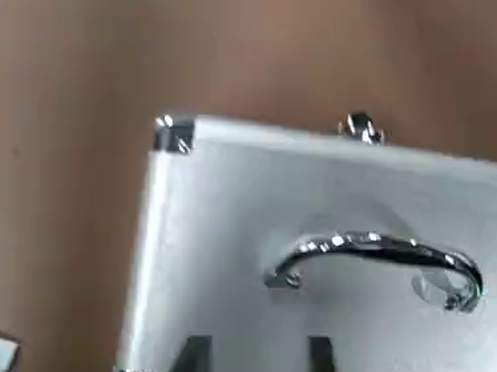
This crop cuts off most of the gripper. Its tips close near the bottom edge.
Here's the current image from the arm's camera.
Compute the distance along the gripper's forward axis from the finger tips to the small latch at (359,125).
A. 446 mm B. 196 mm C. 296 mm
B
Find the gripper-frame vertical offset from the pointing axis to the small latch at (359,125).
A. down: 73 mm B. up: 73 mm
B
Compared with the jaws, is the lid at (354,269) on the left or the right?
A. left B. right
B
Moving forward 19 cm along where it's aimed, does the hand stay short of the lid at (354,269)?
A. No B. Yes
A
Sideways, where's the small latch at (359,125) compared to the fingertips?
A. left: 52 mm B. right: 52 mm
B
